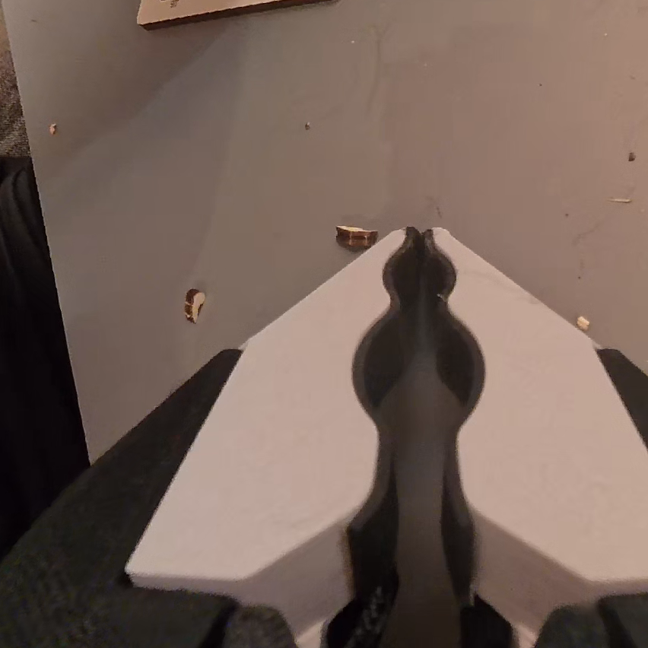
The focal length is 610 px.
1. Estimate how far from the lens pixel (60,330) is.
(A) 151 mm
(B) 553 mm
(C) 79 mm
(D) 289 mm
D
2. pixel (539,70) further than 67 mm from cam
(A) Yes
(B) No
A
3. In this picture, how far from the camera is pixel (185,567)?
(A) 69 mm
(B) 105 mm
A
